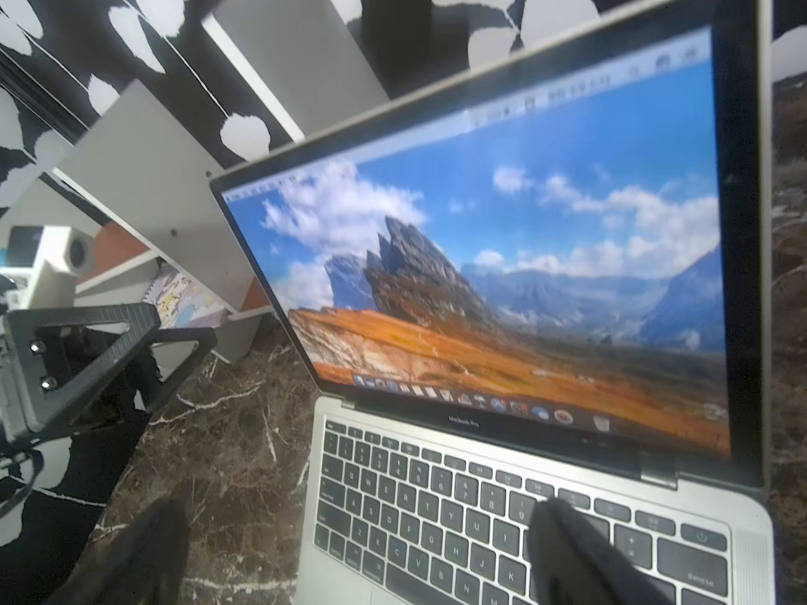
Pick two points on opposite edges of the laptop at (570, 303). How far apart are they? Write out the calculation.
True span ≈ 29.5 cm
Edges: (273, 306), (768, 302)
Apparent span = √((768 - 273)² + (306 - 302)²) = 495 px
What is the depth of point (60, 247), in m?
0.284
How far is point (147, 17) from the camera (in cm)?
56.3
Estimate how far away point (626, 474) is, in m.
0.225
